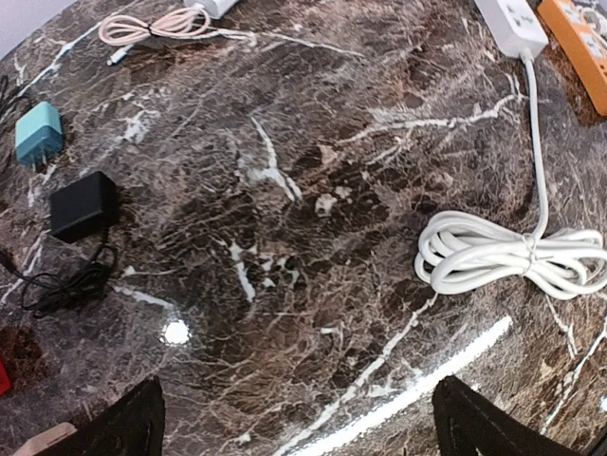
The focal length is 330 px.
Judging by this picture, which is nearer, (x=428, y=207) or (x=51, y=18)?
(x=428, y=207)

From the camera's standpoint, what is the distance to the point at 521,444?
0.162 ft

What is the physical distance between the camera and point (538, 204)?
0.215 m

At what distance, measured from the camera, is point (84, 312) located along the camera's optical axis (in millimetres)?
202

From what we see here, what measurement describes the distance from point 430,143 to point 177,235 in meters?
0.193

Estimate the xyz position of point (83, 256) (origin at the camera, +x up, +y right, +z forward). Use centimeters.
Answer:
(-2.0, -16.0, 21.0)

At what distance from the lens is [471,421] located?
0.222 feet

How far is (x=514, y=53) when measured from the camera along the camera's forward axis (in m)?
0.238

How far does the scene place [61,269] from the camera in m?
0.208

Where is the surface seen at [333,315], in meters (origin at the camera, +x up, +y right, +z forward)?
(-0.055, 0.024, 0.202)

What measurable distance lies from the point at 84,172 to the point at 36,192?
57 mm

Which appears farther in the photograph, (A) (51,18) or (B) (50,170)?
(A) (51,18)

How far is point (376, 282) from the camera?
0.206 m

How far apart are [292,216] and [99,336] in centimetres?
16.6

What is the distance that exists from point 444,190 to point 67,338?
30.4 cm

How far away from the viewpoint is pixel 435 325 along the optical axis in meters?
0.200

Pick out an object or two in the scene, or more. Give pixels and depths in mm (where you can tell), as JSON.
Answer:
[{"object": "thin cord", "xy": [93, 276]}, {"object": "orange power strip", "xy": [576, 43]}, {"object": "teal adapter", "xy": [38, 133], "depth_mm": 201}, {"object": "pink cable", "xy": [153, 27]}, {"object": "white power strip", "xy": [511, 23], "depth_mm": 217}]
